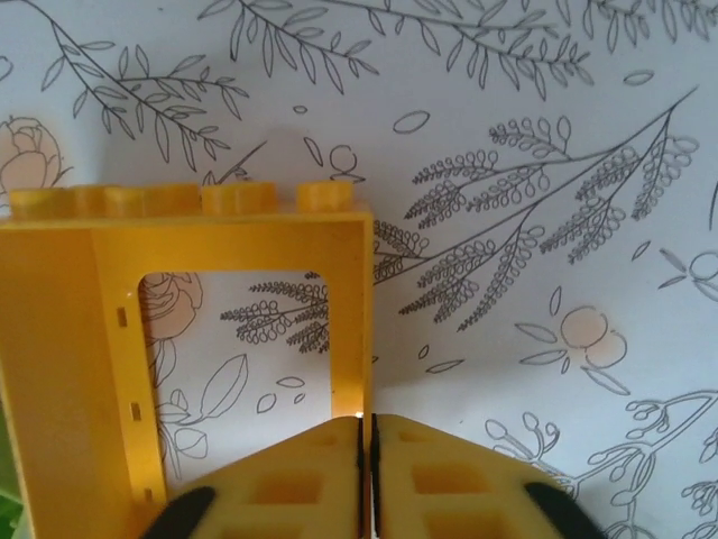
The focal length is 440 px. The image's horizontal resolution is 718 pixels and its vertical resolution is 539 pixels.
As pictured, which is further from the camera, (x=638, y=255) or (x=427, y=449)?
(x=638, y=255)

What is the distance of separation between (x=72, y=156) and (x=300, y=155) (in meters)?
0.053

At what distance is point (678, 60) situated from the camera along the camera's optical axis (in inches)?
3.48

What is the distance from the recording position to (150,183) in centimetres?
10.0

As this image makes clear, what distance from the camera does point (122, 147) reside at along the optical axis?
98mm

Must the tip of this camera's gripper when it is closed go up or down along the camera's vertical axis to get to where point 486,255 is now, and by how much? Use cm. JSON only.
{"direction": "up", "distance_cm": 3.9}

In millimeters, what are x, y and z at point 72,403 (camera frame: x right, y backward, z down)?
(-61, -91, 28)

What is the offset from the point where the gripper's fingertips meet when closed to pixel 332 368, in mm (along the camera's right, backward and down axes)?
(-8, -13, -11)

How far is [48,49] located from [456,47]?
88 mm

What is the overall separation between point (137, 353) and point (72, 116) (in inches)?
2.21

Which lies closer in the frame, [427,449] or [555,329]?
[427,449]

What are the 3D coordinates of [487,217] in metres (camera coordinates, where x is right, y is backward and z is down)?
(0.028, -0.097, -0.012)

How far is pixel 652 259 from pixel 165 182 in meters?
0.111

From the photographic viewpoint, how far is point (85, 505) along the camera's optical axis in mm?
97

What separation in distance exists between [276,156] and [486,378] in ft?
0.234

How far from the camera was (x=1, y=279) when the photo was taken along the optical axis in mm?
74

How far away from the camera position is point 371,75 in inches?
3.63

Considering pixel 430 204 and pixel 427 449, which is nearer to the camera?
pixel 427 449

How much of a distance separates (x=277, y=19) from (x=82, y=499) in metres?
0.112

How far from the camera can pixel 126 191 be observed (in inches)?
2.80

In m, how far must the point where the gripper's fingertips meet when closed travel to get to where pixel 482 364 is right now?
0.032

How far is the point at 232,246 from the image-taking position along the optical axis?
0.097 meters

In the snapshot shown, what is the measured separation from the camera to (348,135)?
9.5cm

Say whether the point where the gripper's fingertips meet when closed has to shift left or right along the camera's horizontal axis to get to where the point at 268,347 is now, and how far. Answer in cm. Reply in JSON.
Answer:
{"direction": "left", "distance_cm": 2.4}

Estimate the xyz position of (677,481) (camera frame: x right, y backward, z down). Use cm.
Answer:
(7.9, -10.8, 5.3)
